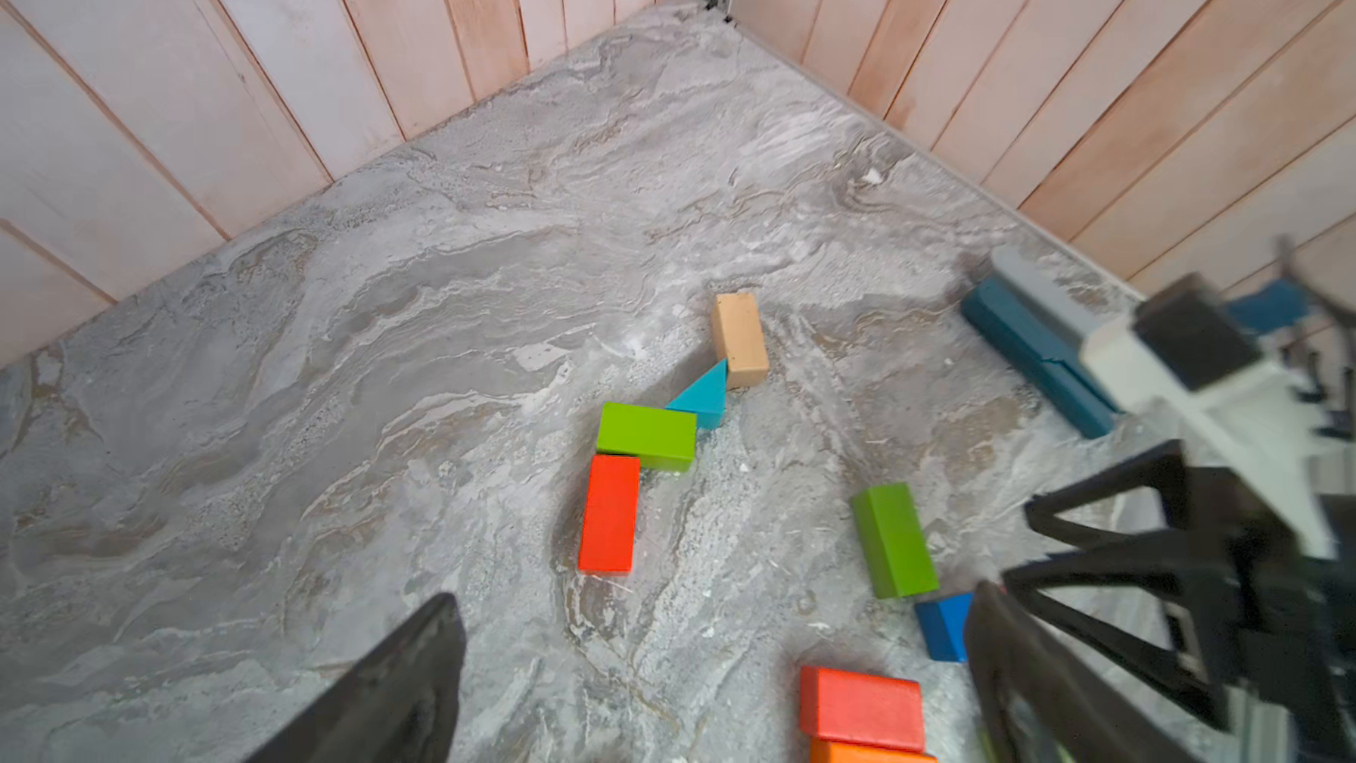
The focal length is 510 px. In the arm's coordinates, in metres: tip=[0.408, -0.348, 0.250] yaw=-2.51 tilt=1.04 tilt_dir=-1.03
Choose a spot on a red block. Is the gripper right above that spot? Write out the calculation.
Red block: at (608, 534)
Where the gripper would land: (646, 645)
Error right in the picture ≈ -0.026 m
Error up in the picture ≈ 0.050 m
Picture right, in the arm's axes = (cos(yaw), sin(yaw)) = (cos(-2.51), sin(-2.51)) = (-0.807, -0.590)
Picture up, in the arm's axes = (-sin(yaw), cos(yaw)) = (0.590, -0.807)
Move = error right × picture right + error up × picture up = -0.026 × (-0.807, -0.590) + 0.050 × (0.590, -0.807) = (0.050, -0.025) m
New position = tip + move = (0.408, -0.348) + (0.050, -0.025) = (0.458, -0.373) m
Length of the move = √(0.050² + (-0.025)²) = 0.056 m
Lined up (within 0.02 m)? 0.056 ≥ 0.02, so no
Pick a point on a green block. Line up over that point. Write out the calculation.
Green block: at (900, 565)
Where the gripper would land: (646, 645)
Error right in the picture ≈ 0.150 m
Error up in the picture ≈ 0.039 m
Picture right, in the arm's axes = (cos(yaw), sin(yaw)) = (cos(-2.51), sin(-2.51)) = (-0.807, -0.590)
Picture up, in the arm's axes = (-sin(yaw), cos(yaw)) = (0.590, -0.807)
Move = error right × picture right + error up × picture up = 0.150 × (-0.807, -0.590) + 0.039 × (0.590, -0.807) = (-0.098, -0.120) m
New position = tip + move = (0.408, -0.348) + (-0.098, -0.120) = (0.310, -0.468) m
Length of the move = √((-0.098)² + (-0.120)²) = 0.155 m
Already lined up (within 0.02 m)? 0.155 ≥ 0.02, so no
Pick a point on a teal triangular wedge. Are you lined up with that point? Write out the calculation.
Teal triangular wedge: at (704, 398)
Where the gripper would land: (646, 645)
Error right in the picture ≈ 0.027 m
Error up in the picture ≈ 0.130 m
Picture right, in the arm's axes = (cos(yaw), sin(yaw)) = (cos(-2.51), sin(-2.51)) = (-0.807, -0.590)
Picture up, in the arm's axes = (-sin(yaw), cos(yaw)) = (0.590, -0.807)
Move = error right × picture right + error up × picture up = 0.027 × (-0.807, -0.590) + 0.130 × (0.590, -0.807) = (0.055, -0.121) m
New position = tip + move = (0.408, -0.348) + (0.055, -0.121) = (0.463, -0.469) m
Length of the move = √(0.055² + (-0.121)²) = 0.133 m
Lined up (within 0.02 m)? 0.133 ≥ 0.02, so no
